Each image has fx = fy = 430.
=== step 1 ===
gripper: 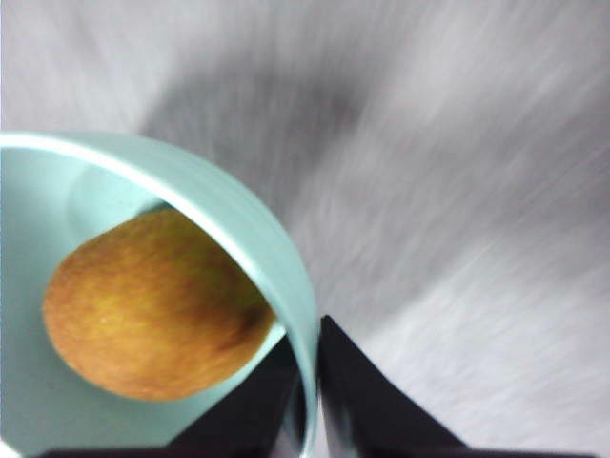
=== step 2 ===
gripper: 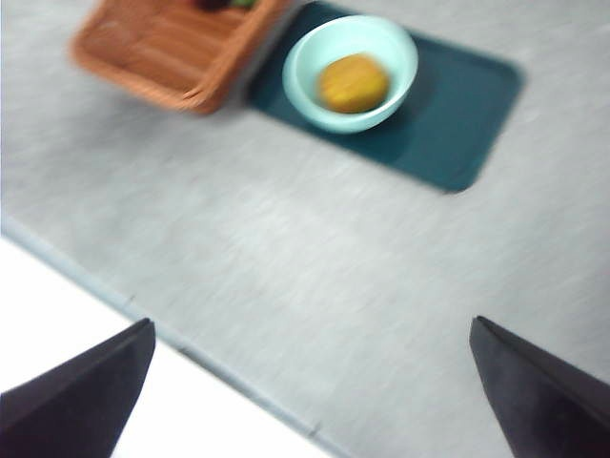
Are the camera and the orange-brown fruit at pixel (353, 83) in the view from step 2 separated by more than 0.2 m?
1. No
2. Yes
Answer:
2. Yes
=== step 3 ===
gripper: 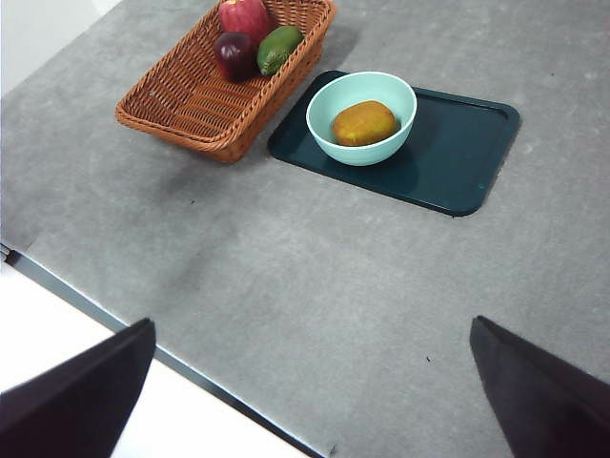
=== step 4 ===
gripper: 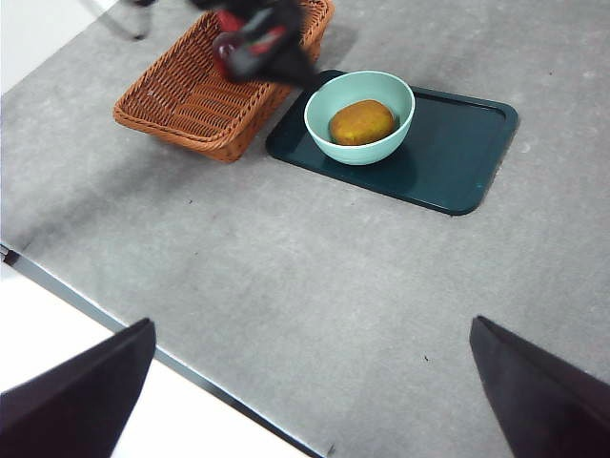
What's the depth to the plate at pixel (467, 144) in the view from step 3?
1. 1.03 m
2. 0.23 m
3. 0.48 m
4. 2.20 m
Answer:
3. 0.48 m
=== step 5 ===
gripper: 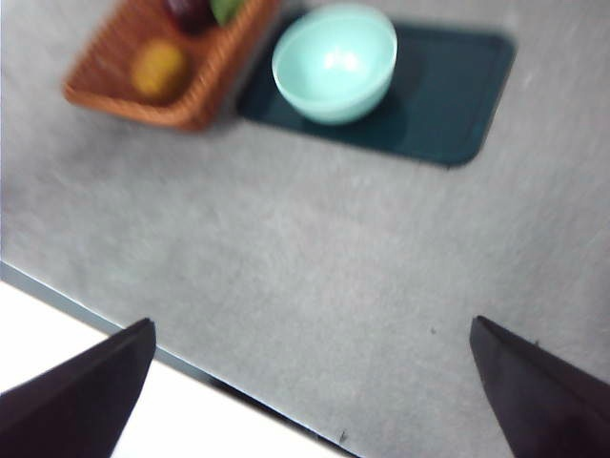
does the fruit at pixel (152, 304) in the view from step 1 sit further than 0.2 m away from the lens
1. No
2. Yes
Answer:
1. No
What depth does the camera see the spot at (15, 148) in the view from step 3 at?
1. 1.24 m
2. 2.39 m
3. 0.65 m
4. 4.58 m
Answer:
3. 0.65 m
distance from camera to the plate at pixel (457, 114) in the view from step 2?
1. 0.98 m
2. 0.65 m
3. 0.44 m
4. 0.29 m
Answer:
3. 0.44 m
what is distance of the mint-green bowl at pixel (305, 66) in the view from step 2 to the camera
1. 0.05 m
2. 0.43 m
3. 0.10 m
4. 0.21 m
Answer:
2. 0.43 m
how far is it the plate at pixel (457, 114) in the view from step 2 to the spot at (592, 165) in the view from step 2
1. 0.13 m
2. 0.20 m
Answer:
1. 0.13 m
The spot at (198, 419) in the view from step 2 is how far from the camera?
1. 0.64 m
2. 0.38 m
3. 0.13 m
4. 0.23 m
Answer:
2. 0.38 m
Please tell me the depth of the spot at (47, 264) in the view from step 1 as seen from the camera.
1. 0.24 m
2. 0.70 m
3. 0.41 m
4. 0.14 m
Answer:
4. 0.14 m
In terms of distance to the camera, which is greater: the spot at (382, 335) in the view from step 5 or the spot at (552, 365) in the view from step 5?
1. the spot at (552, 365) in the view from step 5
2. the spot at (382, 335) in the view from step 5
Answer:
2. the spot at (382, 335) in the view from step 5
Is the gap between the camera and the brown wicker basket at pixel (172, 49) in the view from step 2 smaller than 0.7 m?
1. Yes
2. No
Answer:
1. Yes
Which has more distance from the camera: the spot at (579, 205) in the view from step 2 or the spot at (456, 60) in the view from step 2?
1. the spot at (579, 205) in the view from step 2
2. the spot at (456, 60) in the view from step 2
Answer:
2. the spot at (456, 60) in the view from step 2
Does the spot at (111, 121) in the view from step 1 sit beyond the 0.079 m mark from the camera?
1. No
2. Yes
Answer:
2. Yes
